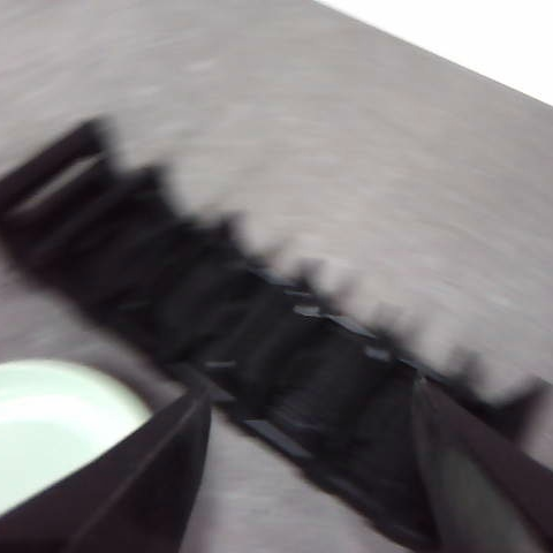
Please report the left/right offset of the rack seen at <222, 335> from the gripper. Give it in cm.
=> 6.5 centimetres left.
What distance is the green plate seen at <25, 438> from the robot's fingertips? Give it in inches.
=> 12.2 inches.
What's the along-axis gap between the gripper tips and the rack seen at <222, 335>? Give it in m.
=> 0.232 metres.
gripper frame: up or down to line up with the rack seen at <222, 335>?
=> Down.
